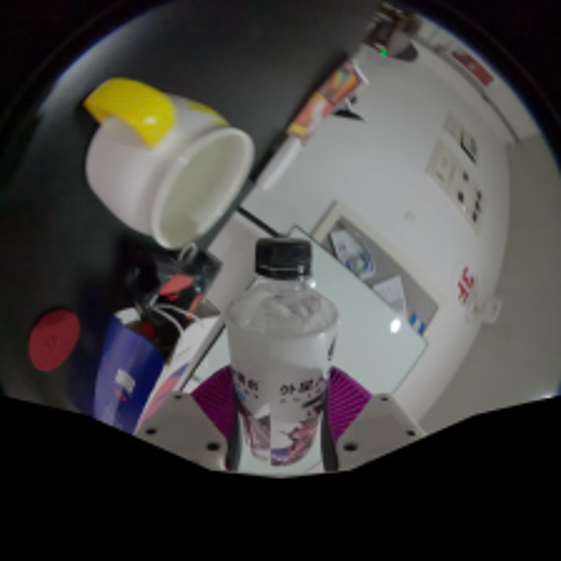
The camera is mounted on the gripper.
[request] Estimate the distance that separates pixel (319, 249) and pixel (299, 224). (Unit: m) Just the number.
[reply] 0.48
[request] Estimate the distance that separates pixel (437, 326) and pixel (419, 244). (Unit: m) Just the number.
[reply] 0.62
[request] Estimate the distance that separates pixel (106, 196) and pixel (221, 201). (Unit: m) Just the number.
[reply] 0.09
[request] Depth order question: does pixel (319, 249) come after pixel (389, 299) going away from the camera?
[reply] no
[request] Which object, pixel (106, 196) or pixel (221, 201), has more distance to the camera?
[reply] pixel (221, 201)
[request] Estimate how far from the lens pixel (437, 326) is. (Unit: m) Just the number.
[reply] 1.27
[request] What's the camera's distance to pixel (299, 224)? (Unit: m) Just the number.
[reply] 1.20
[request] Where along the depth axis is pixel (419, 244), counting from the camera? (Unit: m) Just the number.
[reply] 1.24
